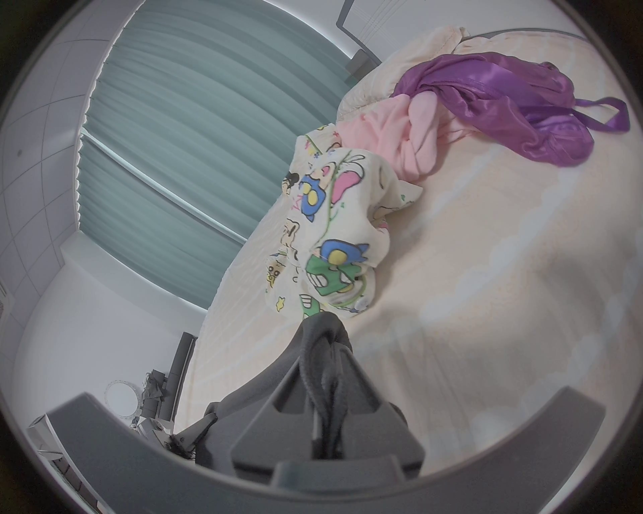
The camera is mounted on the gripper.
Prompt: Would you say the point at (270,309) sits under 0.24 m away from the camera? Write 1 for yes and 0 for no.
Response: 0

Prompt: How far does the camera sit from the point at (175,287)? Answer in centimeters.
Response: Around 199.6 cm

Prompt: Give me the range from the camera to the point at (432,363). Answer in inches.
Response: Around 3.3 in

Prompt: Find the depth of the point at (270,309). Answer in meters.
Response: Around 0.296 m

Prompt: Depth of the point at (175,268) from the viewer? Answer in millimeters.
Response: Around 1800 mm

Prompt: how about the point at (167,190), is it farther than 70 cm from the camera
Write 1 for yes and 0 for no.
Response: 1

